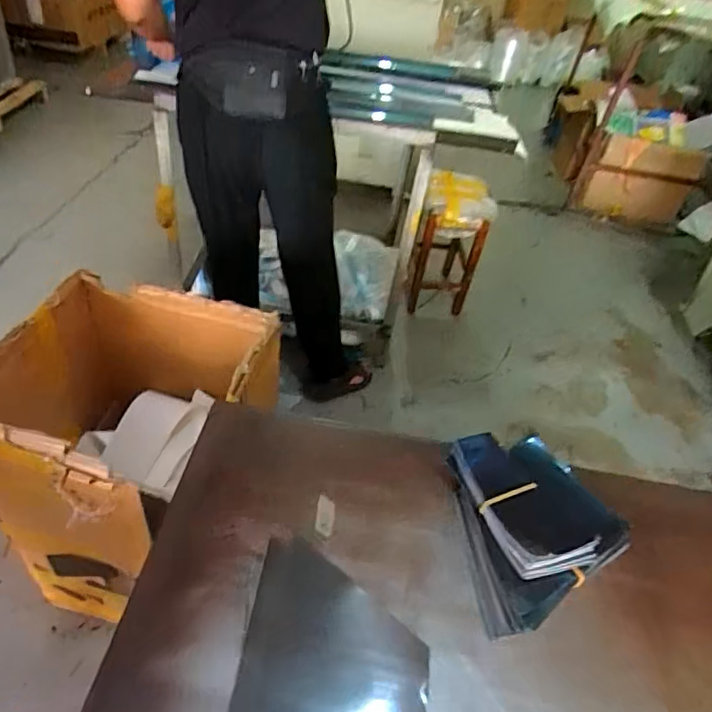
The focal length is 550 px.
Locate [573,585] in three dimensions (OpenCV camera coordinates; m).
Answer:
(0.217, 0.231, 0.562)

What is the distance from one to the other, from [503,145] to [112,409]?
1158mm

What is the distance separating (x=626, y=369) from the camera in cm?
208.6

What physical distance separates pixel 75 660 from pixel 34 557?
0.947ft

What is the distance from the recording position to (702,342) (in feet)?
7.500

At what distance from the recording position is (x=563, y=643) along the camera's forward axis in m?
0.524

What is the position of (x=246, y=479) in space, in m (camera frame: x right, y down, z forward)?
(-0.126, 0.141, 0.619)

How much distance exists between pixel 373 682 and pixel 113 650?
232mm

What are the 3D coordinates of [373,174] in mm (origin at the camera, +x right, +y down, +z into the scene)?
(80, -884, 2758)

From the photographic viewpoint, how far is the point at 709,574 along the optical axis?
2.012 feet

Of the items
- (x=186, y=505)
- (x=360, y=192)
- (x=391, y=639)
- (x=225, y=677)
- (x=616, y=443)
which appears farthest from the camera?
(x=360, y=192)

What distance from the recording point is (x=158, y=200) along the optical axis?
60.82 inches

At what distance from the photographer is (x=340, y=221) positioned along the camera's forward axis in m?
2.811

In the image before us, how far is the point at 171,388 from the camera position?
1258 millimetres

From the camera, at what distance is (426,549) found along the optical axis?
1.920 ft

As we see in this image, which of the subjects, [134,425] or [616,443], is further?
[616,443]

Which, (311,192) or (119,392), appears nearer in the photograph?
(119,392)

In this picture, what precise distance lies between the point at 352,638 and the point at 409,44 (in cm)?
263.2

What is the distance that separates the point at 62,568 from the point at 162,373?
1.482 ft

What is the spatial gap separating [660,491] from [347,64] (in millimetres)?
1467

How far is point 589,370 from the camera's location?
2.081m

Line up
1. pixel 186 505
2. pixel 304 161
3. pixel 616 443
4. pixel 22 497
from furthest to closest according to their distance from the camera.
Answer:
1. pixel 616 443
2. pixel 304 161
3. pixel 22 497
4. pixel 186 505

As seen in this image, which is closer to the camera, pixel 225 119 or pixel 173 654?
pixel 173 654
